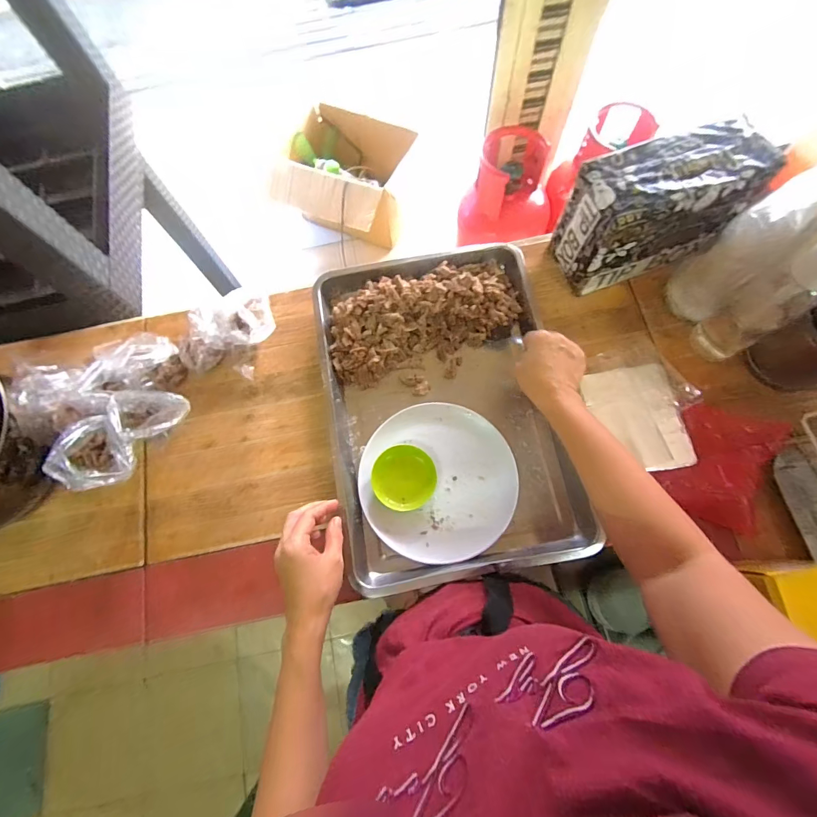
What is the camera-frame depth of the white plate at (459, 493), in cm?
57.7
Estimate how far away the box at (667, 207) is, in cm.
59.5
